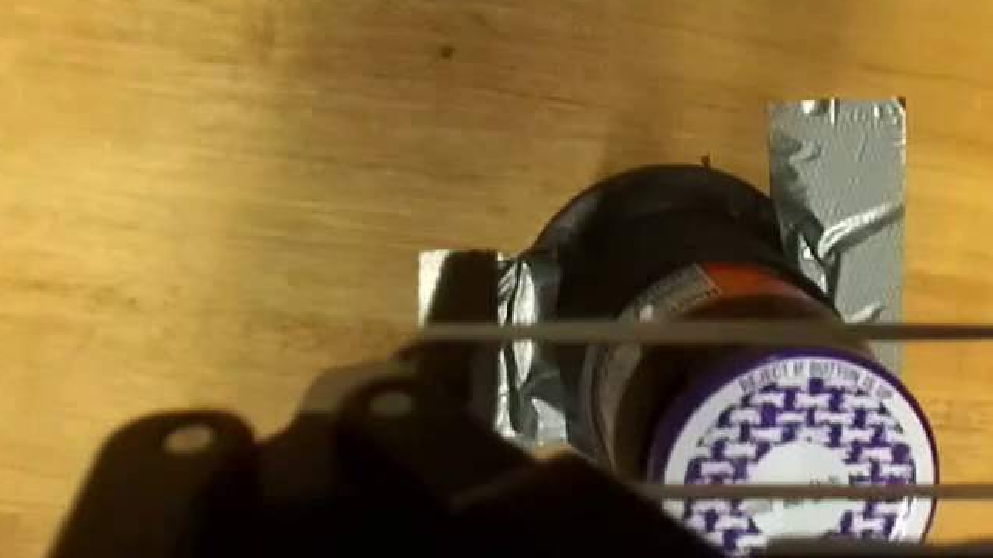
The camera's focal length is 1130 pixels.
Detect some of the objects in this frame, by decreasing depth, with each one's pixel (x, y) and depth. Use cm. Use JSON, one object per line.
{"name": "silver duct tape strip", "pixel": [839, 166], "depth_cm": 38.0}
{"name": "silver duct tape strip", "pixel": [528, 408], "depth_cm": 36.9}
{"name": "black round holder", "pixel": [631, 243], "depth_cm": 34.1}
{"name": "jar with purple lid", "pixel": [648, 243], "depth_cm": 33.6}

